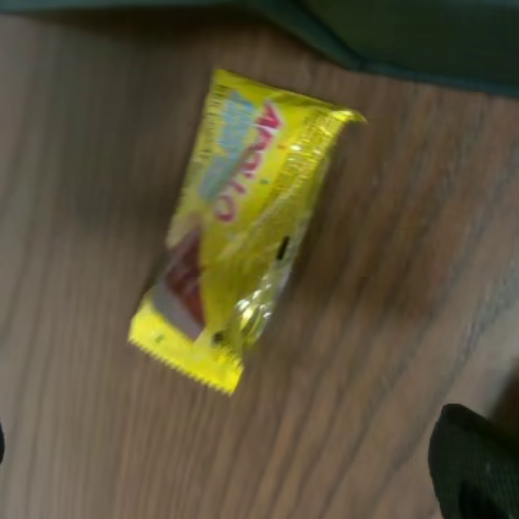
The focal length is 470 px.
Choose left or right: where is the gripper relative to the small yellow-green packet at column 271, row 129 in the picture?
a) left
b) right
Answer: a
Would a 3.3 centimeters advance of the gripper leave its fingertips short of the spot where they're even with the small yellow-green packet?
a) No
b) Yes
Answer: b
